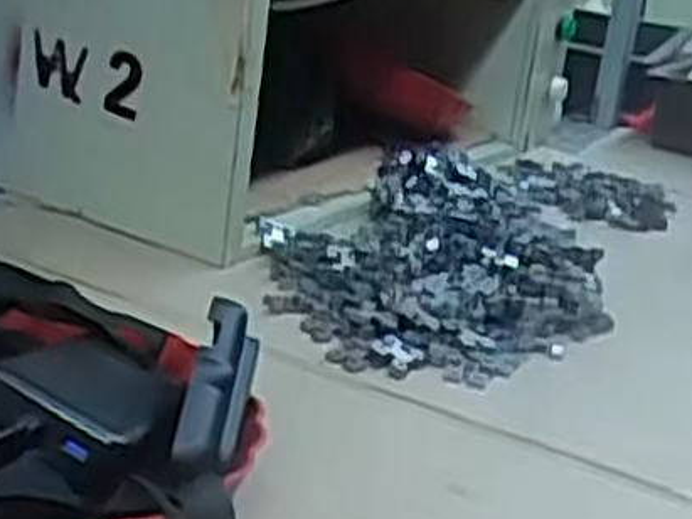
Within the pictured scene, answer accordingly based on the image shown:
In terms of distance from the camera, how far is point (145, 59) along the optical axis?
0.992m

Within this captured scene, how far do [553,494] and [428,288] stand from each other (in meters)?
0.256

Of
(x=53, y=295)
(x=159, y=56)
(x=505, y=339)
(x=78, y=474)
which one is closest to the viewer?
(x=78, y=474)

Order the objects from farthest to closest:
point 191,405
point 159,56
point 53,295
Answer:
point 159,56 → point 53,295 → point 191,405

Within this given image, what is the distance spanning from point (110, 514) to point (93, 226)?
543mm

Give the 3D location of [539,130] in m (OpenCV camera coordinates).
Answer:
(0.235, -0.158, 1.557)

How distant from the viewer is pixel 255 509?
68.9 cm

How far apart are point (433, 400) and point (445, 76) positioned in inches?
24.18

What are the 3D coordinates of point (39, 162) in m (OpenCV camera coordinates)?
(-0.270, -0.085, 1.097)

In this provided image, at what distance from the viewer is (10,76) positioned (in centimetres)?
107.2

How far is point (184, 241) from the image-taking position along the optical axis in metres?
1.066

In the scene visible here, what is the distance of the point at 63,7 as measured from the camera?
1.019 m

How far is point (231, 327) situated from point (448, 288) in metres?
0.309

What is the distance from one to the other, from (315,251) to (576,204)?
1.136 ft

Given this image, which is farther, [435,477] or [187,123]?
[187,123]

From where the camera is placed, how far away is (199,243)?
3.454 ft

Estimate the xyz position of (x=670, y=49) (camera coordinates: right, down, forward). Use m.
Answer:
(0.467, -0.303, 1.851)

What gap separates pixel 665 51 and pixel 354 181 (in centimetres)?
78.2

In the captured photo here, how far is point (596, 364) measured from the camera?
2.936 feet

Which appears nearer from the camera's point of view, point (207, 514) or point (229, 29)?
point (207, 514)

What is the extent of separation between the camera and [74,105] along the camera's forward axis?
3.459 ft

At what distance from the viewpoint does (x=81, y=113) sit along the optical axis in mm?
1057
